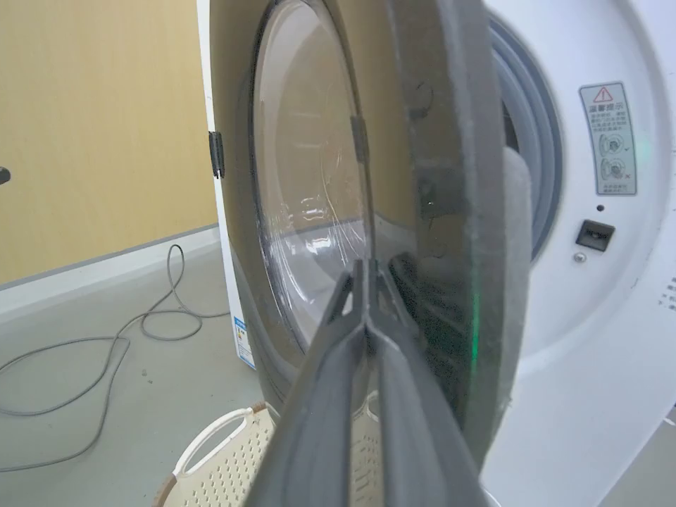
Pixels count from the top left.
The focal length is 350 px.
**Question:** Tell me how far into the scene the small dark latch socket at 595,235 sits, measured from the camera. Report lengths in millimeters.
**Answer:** 261 millimeters

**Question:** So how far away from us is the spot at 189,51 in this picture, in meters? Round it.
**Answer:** 0.98 meters

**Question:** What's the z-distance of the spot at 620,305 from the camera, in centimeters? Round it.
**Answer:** 25 centimeters

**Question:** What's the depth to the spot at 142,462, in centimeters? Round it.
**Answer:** 57 centimeters

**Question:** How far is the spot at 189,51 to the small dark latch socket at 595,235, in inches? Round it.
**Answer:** 43 inches

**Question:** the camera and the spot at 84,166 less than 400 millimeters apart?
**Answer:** No

